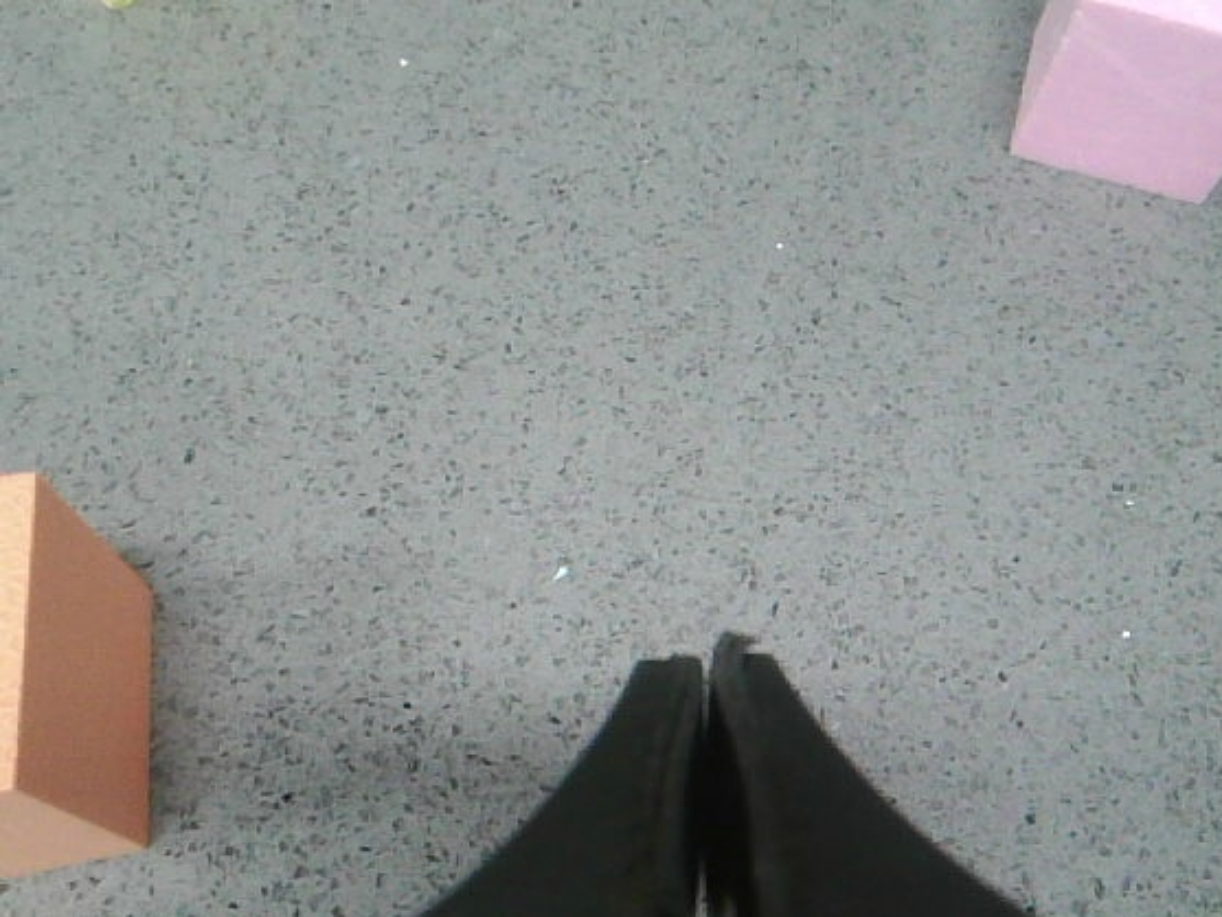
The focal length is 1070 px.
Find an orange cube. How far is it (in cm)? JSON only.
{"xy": [75, 608], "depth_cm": 21.1}
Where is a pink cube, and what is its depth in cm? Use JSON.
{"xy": [1148, 93], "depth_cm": 31.3}
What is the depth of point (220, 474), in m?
0.272
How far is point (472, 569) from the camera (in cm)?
26.5
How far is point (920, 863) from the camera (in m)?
0.076
